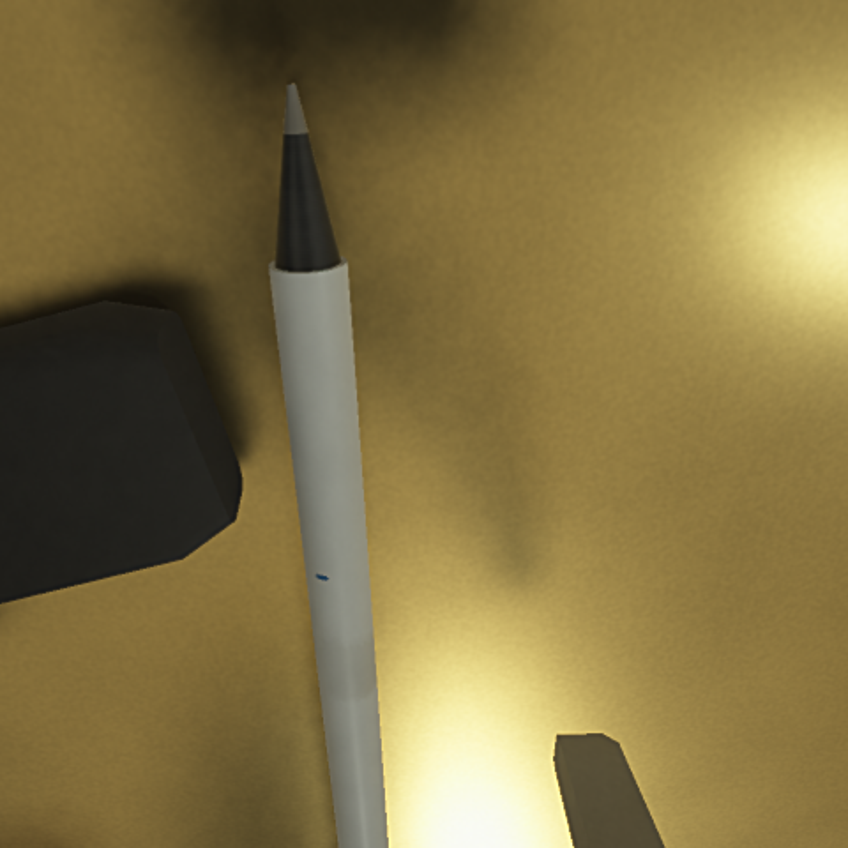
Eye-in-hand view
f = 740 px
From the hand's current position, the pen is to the right.
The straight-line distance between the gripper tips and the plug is 4.0 cm.
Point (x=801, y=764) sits 8.6 cm from the gripper's fingertips.
